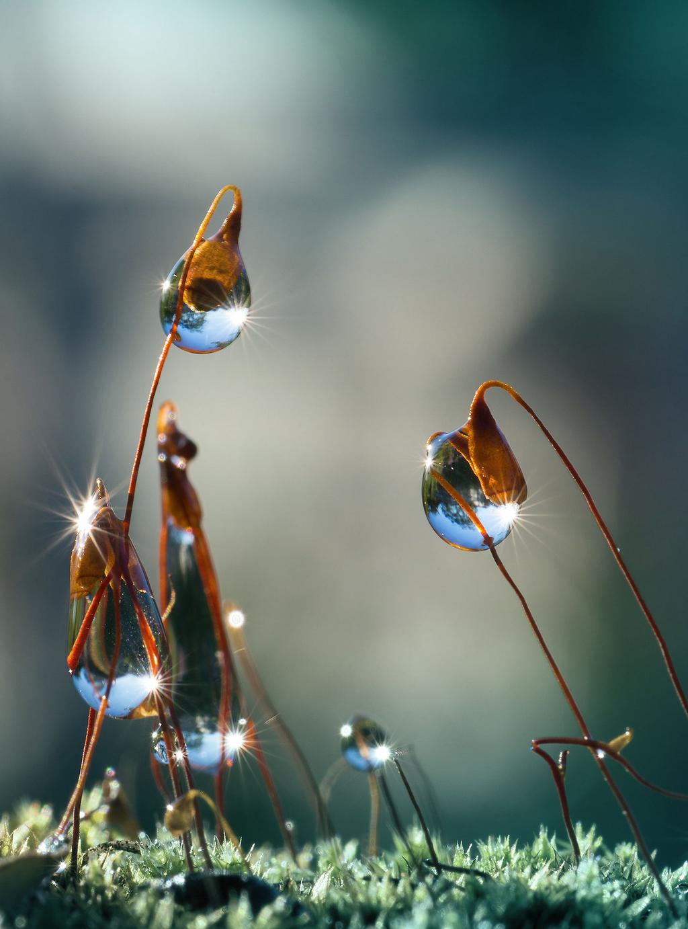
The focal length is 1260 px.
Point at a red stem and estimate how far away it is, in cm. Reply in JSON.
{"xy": [566, 686], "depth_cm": 3.5}
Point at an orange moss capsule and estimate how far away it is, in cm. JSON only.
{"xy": [210, 291], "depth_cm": 3.4}
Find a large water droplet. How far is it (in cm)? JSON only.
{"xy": [192, 612], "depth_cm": 3.4}
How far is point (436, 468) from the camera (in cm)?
3.4
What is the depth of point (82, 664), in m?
0.034
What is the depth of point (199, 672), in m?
0.034
